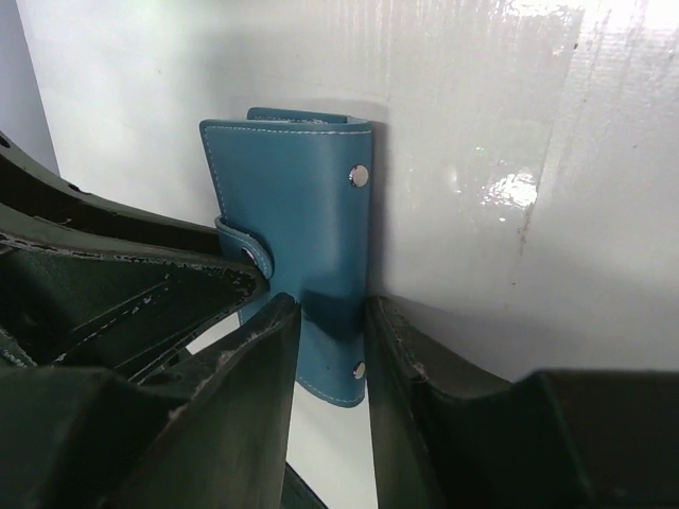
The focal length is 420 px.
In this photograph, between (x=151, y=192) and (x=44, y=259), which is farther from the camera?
(x=151, y=192)

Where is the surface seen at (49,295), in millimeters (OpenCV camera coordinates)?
(-100, 15, 143)

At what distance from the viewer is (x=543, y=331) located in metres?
0.109

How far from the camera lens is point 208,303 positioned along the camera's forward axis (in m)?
0.163

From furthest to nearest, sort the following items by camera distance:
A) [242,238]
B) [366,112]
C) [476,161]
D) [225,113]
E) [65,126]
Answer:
[65,126] → [225,113] → [242,238] → [366,112] → [476,161]

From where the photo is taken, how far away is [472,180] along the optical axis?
0.366ft

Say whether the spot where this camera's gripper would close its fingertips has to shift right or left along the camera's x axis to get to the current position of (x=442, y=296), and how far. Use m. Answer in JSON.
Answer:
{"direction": "right", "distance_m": 0.036}

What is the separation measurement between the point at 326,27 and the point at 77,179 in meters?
0.432

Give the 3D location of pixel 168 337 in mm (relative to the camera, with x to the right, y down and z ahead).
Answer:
(-65, 34, 161)

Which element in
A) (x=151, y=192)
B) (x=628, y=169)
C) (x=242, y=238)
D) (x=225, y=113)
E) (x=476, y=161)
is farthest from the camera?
(x=151, y=192)

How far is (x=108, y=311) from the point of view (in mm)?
151

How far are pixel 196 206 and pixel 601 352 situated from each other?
21.2 cm

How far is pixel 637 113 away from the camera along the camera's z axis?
0.268 ft

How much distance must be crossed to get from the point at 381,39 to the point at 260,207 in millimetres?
69

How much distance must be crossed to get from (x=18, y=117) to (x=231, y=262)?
1.807ft

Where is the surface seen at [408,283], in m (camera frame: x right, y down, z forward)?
(0.024, 0.011, 0.139)

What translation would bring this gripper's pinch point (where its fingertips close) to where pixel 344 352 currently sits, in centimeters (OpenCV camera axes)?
(0.5, 1.8, 0.3)

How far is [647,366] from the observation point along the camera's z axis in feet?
0.304

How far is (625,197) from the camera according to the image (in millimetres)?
87

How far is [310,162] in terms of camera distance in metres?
0.127

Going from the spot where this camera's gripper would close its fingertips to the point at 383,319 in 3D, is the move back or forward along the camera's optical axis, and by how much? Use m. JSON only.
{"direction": "back", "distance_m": 0.039}

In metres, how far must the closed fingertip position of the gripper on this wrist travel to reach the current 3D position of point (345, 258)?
0.021

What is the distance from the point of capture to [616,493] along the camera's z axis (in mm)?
28

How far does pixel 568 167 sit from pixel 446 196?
0.033 meters

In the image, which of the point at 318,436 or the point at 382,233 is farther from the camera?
the point at 318,436

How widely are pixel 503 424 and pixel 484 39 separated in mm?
95

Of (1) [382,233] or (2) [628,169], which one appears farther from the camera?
(1) [382,233]
